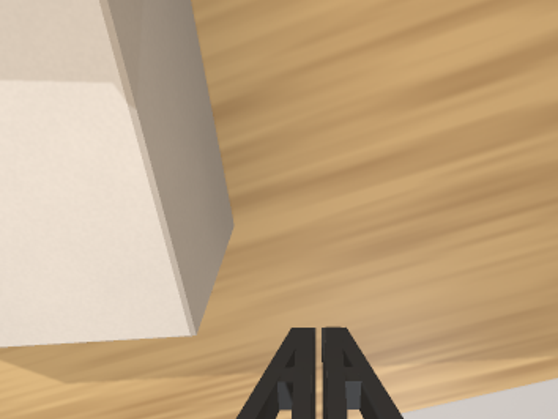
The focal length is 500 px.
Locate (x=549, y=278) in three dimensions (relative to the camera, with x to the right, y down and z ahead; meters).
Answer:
(0.076, 0.019, 0.133)

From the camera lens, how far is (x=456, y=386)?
15.4 centimetres

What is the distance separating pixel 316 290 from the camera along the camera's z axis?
142 mm

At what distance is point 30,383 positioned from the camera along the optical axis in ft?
0.550

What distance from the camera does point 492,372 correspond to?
0.493 feet

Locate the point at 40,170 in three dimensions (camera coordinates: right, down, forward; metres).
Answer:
(-0.037, -0.006, 0.081)

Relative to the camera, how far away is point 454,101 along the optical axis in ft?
0.373

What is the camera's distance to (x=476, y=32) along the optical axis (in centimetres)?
10.6

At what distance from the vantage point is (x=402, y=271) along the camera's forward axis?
13.6 cm

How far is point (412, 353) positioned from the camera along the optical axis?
149 mm

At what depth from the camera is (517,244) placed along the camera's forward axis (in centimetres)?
12.9

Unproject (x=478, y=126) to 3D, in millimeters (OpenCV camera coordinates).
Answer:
(48, -20, 116)
